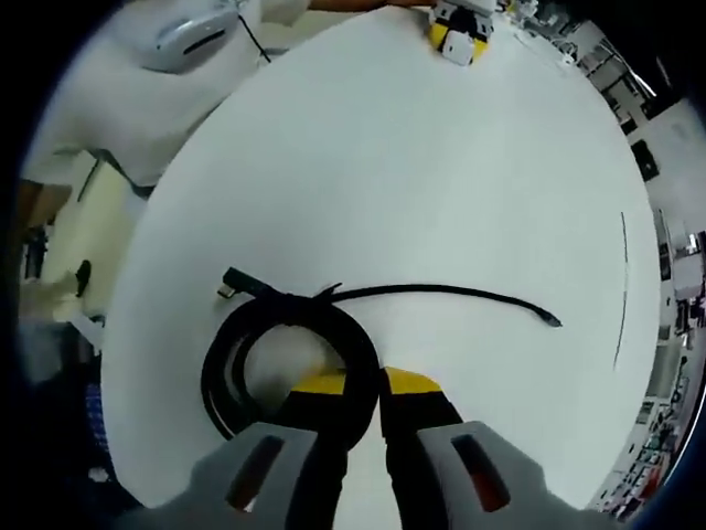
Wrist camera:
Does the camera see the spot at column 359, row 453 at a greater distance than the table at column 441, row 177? no
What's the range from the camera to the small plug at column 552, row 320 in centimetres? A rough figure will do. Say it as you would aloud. fifteen centimetres
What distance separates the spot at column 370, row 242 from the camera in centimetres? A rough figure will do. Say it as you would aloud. thirteen centimetres
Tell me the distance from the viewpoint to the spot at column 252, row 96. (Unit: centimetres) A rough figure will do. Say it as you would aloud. thirteen centimetres
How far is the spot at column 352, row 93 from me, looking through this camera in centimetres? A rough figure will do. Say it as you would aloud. fifteen centimetres
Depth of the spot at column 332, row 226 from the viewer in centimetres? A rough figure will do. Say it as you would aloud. thirteen centimetres
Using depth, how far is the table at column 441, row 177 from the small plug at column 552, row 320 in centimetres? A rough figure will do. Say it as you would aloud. fifteen centimetres
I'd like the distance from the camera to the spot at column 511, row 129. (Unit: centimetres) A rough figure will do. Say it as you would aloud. eighteen centimetres
